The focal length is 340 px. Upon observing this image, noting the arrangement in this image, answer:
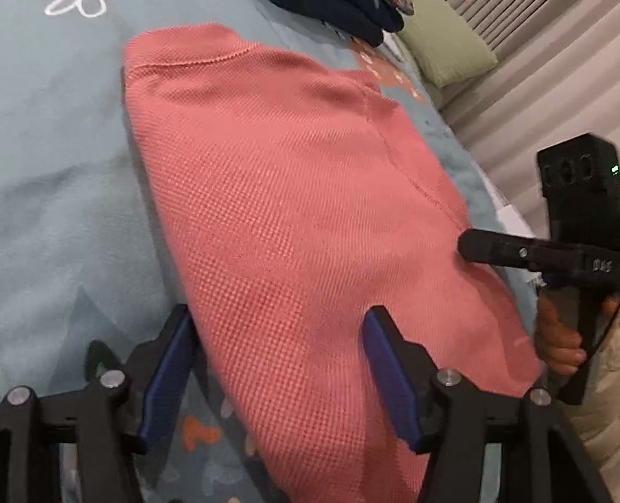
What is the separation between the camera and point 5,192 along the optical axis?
0.08 metres

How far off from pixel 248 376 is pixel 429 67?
1.11 meters

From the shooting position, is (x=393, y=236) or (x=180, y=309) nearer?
(x=180, y=309)

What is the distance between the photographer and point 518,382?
0.565 ft

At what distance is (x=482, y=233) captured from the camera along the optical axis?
0.561 ft

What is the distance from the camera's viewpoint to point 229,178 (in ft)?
0.38

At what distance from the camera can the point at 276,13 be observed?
25.6 centimetres

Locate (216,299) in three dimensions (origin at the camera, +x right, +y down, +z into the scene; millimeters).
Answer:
(-28, 15, 100)

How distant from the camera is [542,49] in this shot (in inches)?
33.88

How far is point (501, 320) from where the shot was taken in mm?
187

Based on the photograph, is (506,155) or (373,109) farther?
(506,155)

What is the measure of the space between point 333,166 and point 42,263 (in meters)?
0.13

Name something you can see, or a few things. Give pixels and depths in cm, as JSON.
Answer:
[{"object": "folded pink knit garment", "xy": [294, 222], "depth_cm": 12.1}]

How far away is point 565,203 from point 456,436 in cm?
23.9

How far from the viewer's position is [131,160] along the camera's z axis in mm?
122

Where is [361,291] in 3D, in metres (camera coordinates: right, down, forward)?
(0.020, 0.016, 0.129)

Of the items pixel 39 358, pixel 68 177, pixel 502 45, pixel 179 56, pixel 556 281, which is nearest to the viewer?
pixel 39 358

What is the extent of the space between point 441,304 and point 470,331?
0.03 meters
